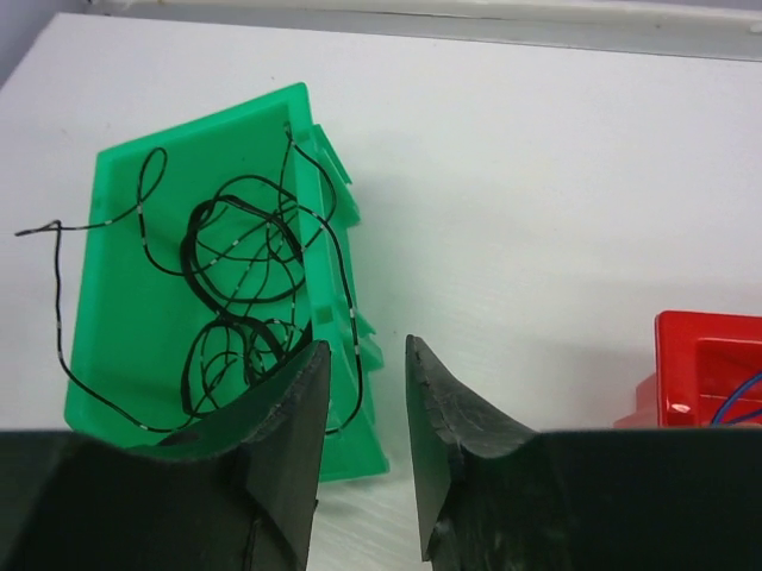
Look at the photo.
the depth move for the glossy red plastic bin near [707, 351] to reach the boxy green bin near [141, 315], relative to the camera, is farther
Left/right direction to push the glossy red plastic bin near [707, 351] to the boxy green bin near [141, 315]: left.
